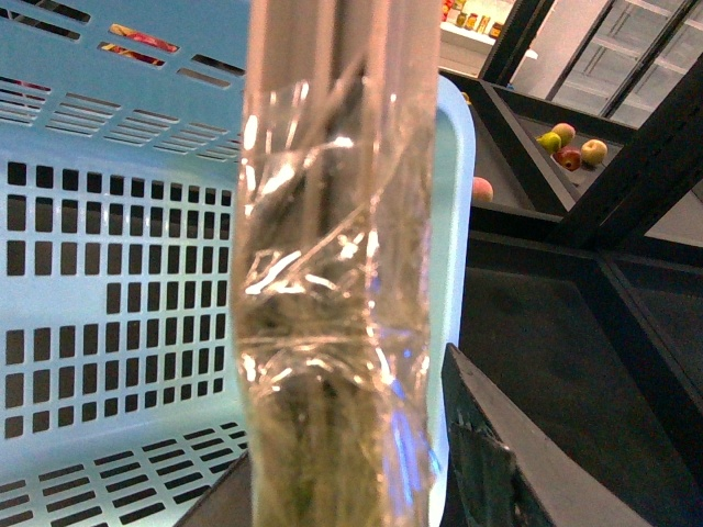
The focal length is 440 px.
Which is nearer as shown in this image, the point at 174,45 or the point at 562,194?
the point at 174,45

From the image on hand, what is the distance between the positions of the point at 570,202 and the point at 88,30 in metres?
1.131

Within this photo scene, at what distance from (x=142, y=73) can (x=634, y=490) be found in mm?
748

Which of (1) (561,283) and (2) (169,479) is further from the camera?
(1) (561,283)

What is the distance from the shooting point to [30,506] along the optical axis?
0.252 metres

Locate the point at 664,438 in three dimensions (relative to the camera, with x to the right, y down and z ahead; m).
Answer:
(0.495, 0.269, 0.689)

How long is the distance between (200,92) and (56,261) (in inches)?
6.64

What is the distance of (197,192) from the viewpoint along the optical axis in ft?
1.083

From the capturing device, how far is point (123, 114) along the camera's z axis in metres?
0.223

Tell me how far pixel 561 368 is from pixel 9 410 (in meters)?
0.727

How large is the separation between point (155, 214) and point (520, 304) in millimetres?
661

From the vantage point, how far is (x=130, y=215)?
0.318m

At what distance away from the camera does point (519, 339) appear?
0.736 metres

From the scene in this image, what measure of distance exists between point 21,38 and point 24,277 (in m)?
0.171

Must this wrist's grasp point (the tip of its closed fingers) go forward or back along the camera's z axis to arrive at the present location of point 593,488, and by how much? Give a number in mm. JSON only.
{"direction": "back", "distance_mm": 41}

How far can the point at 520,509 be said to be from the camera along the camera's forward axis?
0.063m

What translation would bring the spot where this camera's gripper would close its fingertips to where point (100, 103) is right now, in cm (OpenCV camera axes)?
(-13.2, -9.8, 10.8)

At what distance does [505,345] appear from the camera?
717mm

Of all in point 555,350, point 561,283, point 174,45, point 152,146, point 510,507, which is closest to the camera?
point 510,507

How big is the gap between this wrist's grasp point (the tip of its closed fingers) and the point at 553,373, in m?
0.702

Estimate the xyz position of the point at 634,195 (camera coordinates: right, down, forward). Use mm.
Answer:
(552, -143, 849)

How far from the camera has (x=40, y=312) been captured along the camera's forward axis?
28.3 cm

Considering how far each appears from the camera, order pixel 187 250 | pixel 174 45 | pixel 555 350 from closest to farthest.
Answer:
pixel 174 45
pixel 187 250
pixel 555 350

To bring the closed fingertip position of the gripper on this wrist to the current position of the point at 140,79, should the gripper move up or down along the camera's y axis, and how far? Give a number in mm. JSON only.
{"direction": "up", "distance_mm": 100}

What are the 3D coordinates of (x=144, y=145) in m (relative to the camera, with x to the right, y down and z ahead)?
(-0.126, -0.075, 0.265)

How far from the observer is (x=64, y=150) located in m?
0.263
